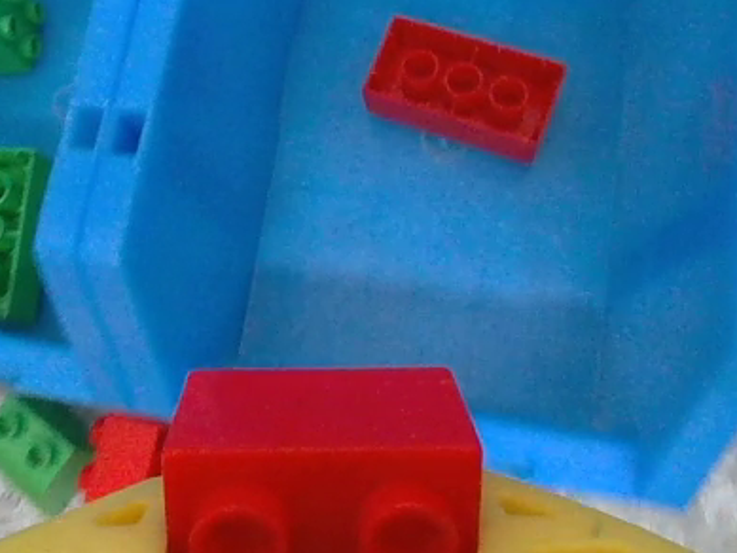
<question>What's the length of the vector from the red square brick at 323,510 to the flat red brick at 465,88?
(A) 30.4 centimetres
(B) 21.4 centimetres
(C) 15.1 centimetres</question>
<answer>(B)</answer>
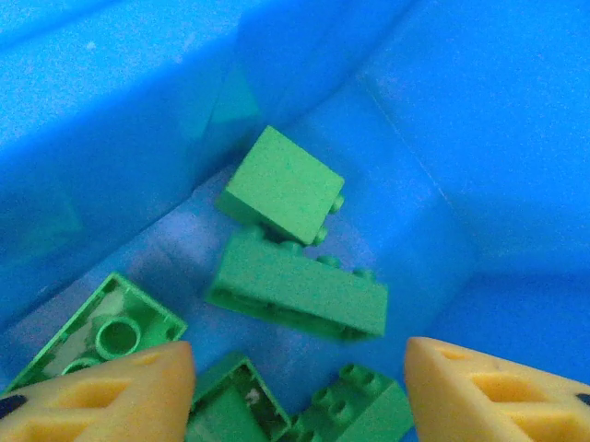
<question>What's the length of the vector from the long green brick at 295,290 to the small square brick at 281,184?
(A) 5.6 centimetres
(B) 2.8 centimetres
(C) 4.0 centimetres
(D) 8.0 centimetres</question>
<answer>(C)</answer>
